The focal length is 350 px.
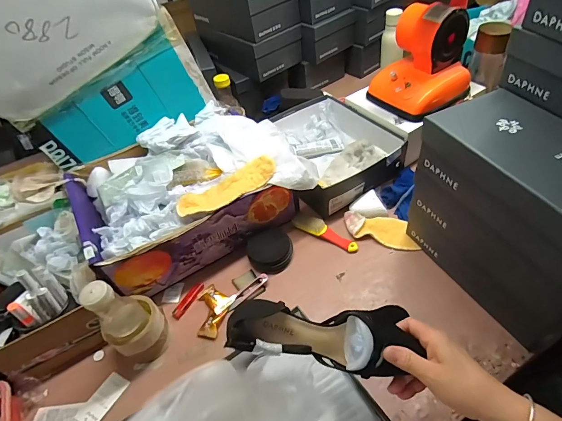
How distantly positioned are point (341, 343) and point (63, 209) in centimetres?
65.0

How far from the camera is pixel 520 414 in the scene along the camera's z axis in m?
0.324

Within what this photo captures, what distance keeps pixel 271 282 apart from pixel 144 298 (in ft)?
0.758

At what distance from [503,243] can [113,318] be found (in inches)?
23.40

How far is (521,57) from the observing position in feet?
1.645

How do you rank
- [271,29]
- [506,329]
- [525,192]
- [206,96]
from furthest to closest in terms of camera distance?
[271,29], [206,96], [506,329], [525,192]

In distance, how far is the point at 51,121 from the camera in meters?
0.730

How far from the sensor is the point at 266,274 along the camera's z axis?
70.2 centimetres

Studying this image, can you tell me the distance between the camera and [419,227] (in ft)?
2.232

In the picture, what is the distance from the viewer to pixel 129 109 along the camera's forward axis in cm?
79.8

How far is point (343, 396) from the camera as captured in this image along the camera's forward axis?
47.4cm

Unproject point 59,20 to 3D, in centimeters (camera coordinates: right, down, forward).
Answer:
(-36.8, -31.9, 62.5)

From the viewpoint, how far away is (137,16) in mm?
690

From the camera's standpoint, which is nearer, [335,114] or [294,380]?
[294,380]

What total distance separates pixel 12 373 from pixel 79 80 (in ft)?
1.718

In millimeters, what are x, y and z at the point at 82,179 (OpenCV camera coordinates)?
(-429, -68, 805)

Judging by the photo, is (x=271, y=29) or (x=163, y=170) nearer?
(x=163, y=170)

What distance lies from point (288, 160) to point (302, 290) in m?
0.258

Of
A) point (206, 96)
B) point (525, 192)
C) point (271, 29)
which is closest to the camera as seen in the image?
point (525, 192)

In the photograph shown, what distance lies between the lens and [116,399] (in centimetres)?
60.0

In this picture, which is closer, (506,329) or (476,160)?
(476,160)

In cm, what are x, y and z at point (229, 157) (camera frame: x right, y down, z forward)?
(-10.4, -10.8, 74.0)

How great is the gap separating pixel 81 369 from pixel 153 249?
9.66 inches
